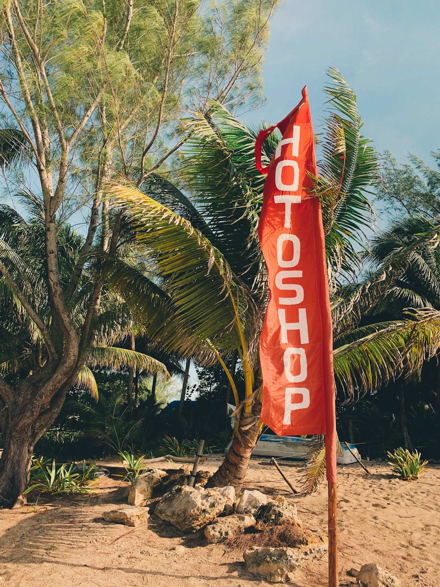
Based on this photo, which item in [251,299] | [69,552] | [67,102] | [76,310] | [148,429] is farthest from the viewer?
[148,429]

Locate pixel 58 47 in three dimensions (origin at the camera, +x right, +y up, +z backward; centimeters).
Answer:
(-308, 467, -877)

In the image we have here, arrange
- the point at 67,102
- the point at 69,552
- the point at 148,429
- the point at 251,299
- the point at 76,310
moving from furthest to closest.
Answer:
the point at 148,429
the point at 76,310
the point at 67,102
the point at 251,299
the point at 69,552

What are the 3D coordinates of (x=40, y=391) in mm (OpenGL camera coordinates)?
(-3256, -1785, -8359)

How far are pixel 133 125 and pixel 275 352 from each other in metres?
6.69

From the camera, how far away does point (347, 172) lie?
22.9ft

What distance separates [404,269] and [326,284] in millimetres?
2638

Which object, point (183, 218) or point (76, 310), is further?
point (76, 310)

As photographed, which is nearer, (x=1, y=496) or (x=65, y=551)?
(x=65, y=551)

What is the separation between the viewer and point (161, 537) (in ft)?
21.3

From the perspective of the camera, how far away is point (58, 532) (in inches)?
260

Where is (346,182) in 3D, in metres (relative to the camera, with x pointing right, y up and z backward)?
(1.92, 1.69, -7.00)

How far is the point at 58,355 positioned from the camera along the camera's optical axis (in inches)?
345

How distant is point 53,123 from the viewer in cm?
879

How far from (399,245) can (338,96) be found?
890 cm

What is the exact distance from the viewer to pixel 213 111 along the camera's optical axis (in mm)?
7402

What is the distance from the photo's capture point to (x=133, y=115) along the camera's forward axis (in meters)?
9.03

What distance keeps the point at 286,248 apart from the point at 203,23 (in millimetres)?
6796

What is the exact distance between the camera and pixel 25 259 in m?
10.6

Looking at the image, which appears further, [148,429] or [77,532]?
[148,429]

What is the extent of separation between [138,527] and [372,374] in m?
4.49

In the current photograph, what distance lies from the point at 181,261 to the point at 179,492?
11.5ft

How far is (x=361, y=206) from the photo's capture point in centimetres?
714
